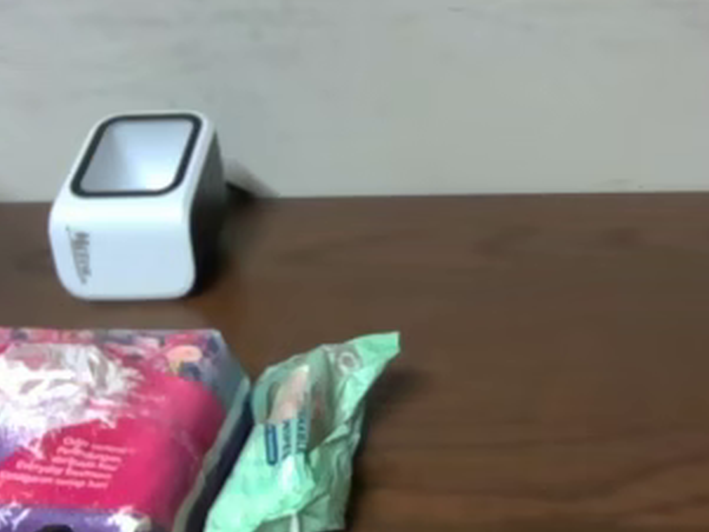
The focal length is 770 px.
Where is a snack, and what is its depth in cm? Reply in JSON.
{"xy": [286, 490], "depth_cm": 28.3}
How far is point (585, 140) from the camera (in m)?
0.581
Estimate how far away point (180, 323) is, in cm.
45.7
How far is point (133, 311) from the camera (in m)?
0.472
